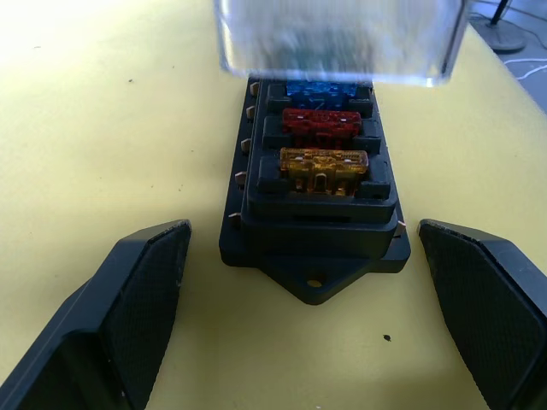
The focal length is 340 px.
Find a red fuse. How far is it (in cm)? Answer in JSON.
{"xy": [323, 130], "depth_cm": 9.0}
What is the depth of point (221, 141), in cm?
12.4
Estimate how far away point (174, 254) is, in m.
0.087
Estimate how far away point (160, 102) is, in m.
0.139
